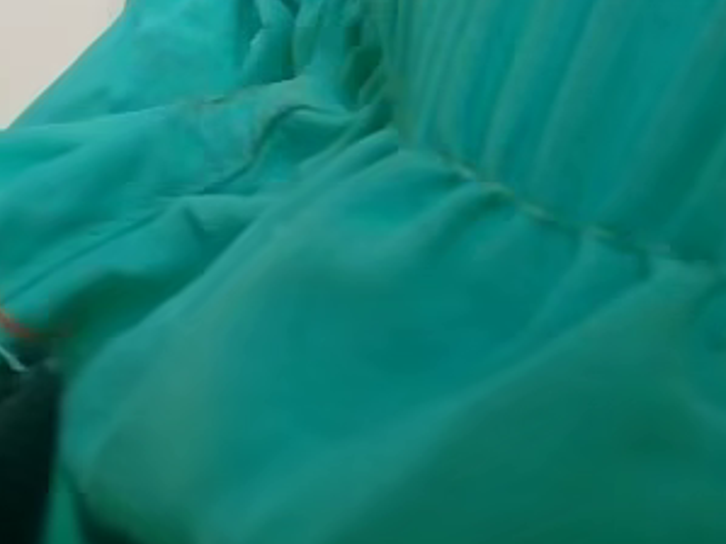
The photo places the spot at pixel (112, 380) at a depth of 91 mm.
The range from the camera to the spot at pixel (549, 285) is 75 mm.
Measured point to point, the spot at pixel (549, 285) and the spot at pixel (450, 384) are 11 mm apart.
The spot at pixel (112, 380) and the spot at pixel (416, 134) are 37 mm apart.
